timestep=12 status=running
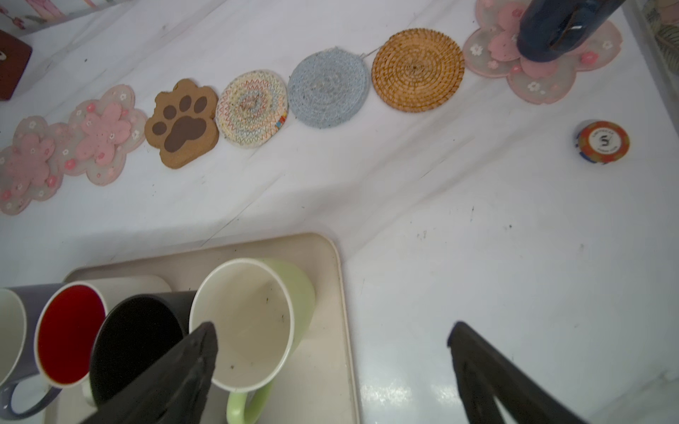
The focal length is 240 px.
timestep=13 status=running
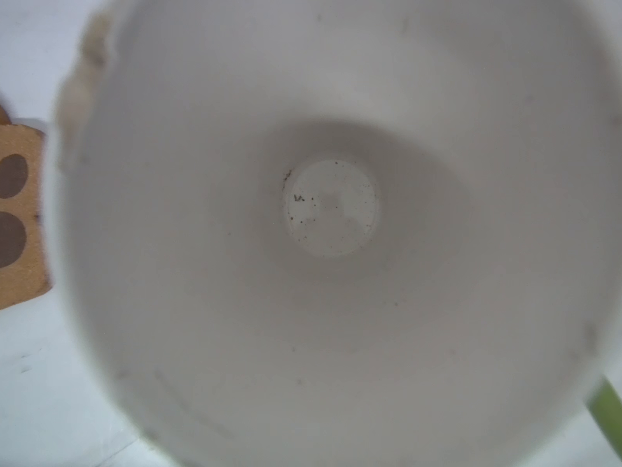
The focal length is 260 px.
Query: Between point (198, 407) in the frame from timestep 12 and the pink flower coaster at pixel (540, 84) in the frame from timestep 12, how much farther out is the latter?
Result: 179 mm
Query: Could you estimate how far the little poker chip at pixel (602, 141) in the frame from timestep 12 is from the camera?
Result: 233 mm
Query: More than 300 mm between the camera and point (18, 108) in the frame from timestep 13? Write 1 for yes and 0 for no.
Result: 0
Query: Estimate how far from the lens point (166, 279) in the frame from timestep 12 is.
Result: 299 mm
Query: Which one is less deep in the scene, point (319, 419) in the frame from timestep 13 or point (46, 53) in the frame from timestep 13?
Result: Point (319, 419) in the frame from timestep 13
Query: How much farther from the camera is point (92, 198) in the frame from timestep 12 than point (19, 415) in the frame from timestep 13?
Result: 182 mm
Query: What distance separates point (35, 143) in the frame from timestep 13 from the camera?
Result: 153 mm
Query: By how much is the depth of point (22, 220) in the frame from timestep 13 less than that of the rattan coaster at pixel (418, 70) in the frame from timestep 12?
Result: 132 mm
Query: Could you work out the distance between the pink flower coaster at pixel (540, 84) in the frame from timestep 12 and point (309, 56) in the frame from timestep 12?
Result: 274 mm
